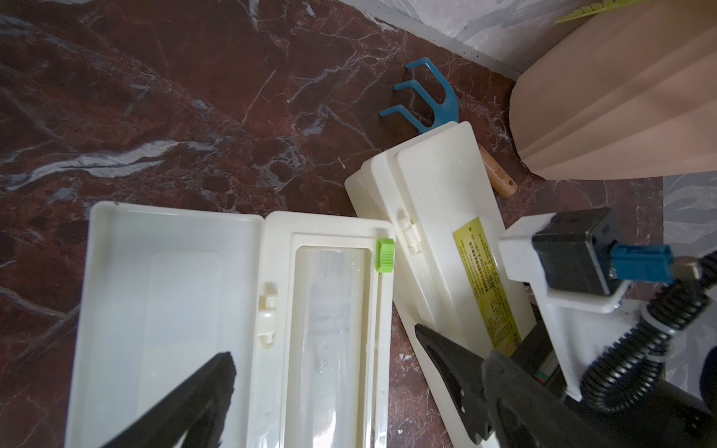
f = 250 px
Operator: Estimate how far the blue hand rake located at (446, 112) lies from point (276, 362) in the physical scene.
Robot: 10.9 inches
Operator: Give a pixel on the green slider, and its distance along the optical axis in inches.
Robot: (384, 254), 6.8 inches
